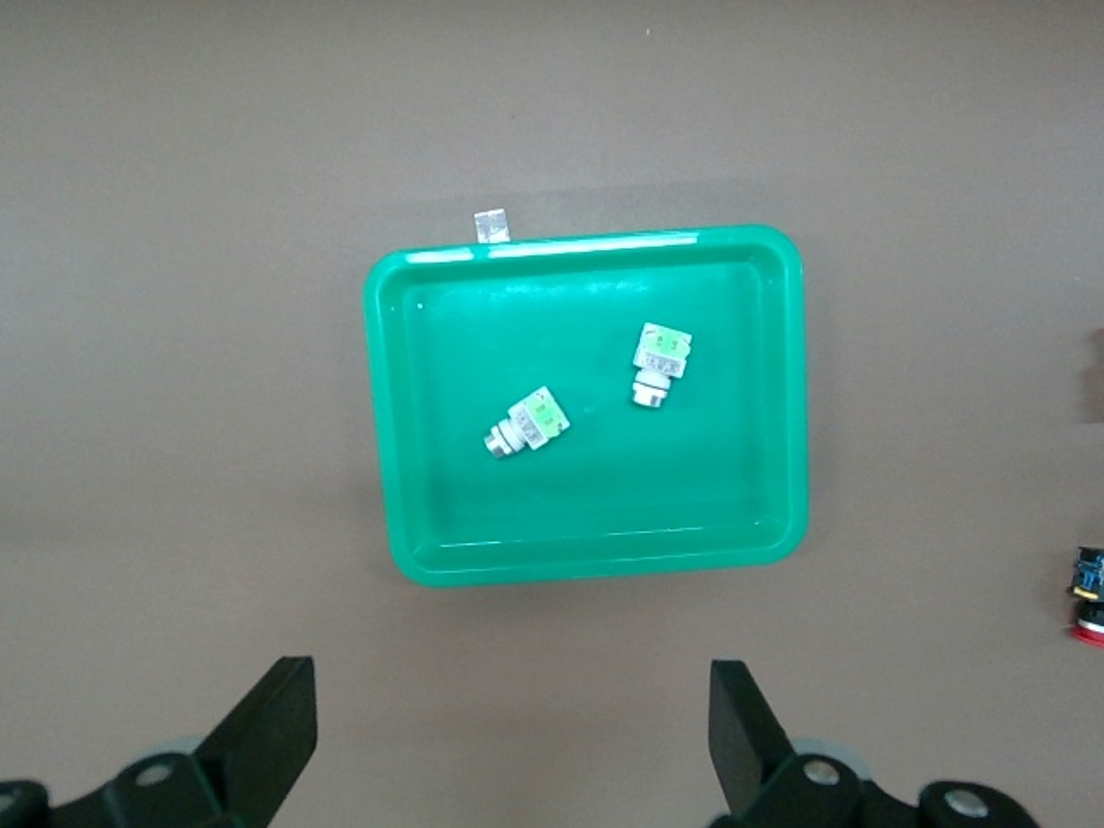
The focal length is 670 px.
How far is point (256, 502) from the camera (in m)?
0.555
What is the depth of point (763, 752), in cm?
11.4
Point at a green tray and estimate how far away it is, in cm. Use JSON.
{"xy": [587, 554], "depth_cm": 54.1}
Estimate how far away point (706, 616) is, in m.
0.571
